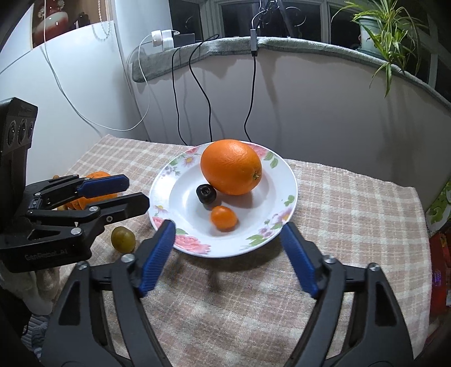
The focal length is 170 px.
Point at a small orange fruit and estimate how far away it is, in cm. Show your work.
Location: (223, 217)
Opposite edges: (214, 207), (232, 227)
Size in the image = sqrt((232 - 214)^2 + (227 - 207)^2) = 27 px
Physical size: about 2.9 cm
Depth = focal length * physical size / size in the image = 170 * 2.9 / 27 = 18.3 cm
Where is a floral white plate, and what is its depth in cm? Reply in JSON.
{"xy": [262, 211], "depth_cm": 19.6}
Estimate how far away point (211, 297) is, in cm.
13.8
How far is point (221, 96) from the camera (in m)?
0.421
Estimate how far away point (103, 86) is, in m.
0.394
